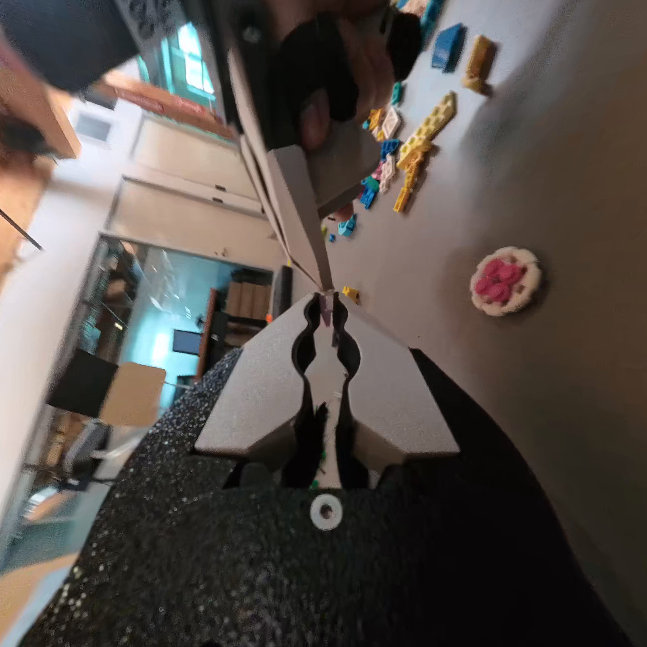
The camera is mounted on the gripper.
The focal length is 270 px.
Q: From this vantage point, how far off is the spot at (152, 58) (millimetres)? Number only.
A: 4028
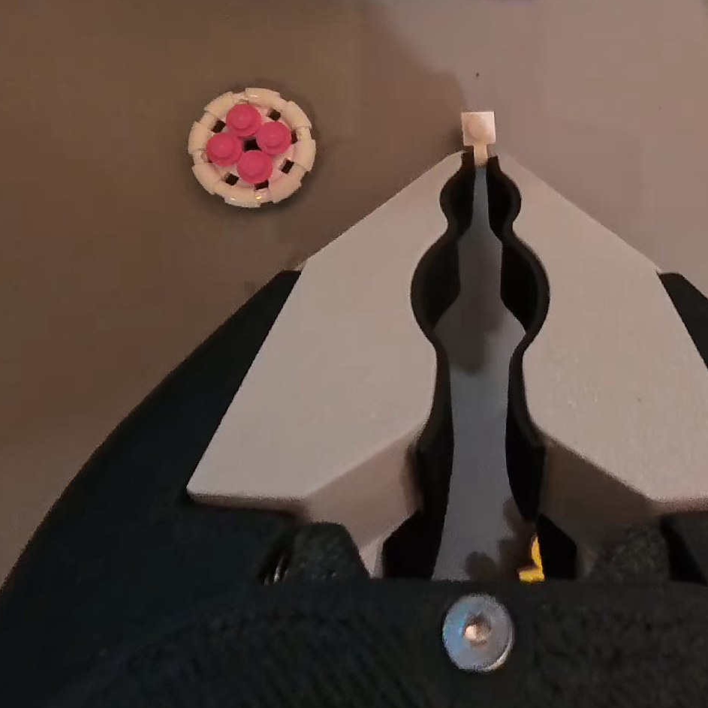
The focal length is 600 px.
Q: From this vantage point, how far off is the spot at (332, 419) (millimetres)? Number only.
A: 79
